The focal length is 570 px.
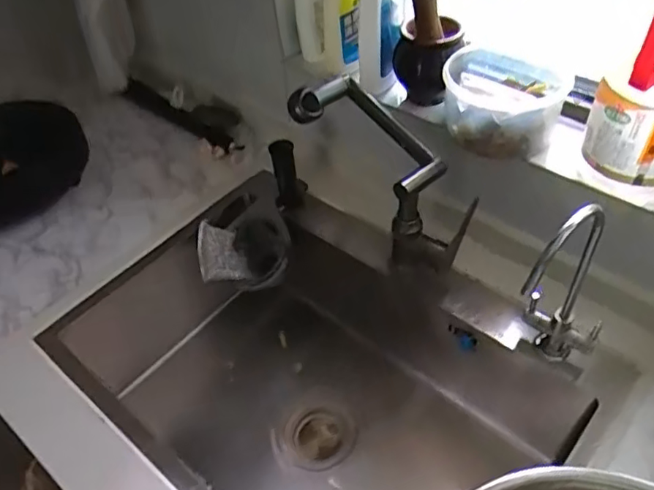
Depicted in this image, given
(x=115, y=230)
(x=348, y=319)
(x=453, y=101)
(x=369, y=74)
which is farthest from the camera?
(x=348, y=319)

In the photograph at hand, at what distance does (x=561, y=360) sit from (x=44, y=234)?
76.7 cm

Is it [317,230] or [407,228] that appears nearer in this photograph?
[407,228]

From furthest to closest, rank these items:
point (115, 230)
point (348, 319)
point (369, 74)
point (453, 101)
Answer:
point (348, 319) > point (115, 230) > point (369, 74) > point (453, 101)

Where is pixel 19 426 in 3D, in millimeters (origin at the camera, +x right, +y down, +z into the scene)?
(-374, 221, 696)

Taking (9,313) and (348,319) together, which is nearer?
(9,313)

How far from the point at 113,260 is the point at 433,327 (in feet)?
1.636

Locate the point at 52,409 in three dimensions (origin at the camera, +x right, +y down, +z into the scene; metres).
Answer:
(-0.333, 0.199, 0.693)

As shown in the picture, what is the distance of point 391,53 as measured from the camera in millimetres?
782

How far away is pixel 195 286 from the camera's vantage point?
90.2 centimetres

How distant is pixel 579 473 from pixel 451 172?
42.4cm

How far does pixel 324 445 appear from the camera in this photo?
0.857m

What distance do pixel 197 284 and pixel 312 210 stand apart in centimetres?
22.8

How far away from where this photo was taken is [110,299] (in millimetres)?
833

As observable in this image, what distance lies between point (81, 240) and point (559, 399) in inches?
27.93

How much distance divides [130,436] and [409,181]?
1.460 feet

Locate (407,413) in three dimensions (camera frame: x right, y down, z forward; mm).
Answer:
(117, 247, 839)

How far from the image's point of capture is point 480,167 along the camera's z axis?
30.62 inches

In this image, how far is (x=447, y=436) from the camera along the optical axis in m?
0.798

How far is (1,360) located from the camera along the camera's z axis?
2.436 ft

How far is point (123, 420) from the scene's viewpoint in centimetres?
67.6

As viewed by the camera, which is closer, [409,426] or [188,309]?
[409,426]

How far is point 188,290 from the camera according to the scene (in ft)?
2.960
